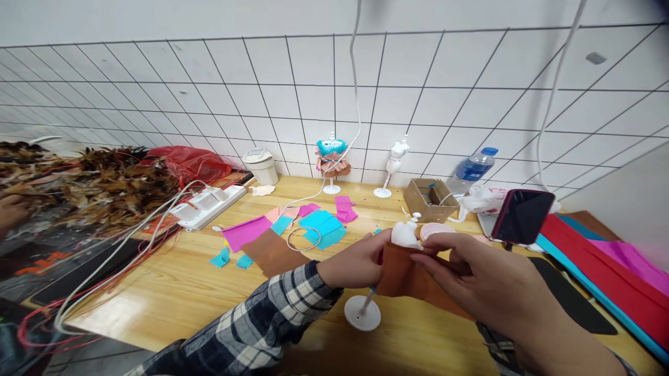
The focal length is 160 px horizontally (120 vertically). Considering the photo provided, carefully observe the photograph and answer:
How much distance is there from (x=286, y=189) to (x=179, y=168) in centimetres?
34.6

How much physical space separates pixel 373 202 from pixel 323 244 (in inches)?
9.53

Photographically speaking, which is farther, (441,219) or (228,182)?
(228,182)

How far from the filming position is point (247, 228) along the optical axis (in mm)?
443

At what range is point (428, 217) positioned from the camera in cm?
43.3

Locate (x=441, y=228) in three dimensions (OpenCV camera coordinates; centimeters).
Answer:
(26.3, 13.1, 42.3)

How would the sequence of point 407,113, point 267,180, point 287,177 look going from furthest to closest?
point 287,177 > point 267,180 > point 407,113

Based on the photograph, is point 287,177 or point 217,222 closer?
point 217,222

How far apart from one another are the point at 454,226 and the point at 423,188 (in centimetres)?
17.5

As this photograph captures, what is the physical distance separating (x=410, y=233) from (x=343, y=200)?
365 millimetres

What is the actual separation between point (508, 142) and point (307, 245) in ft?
2.028

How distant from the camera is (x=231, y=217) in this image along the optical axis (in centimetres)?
47.8

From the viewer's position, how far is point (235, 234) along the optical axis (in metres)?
0.428

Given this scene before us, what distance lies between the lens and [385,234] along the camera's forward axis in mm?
230

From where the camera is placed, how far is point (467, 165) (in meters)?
0.452

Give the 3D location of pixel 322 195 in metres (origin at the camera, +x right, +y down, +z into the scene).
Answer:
(-0.062, 0.024, 0.572)

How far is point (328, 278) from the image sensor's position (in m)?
0.191

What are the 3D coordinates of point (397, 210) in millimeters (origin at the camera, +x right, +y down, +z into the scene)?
(182, 83, 520)

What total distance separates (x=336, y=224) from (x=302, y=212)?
0.382ft

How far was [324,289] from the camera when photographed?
18.9cm

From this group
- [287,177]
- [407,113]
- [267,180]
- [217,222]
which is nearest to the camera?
[407,113]

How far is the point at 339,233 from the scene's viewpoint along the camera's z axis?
437 mm
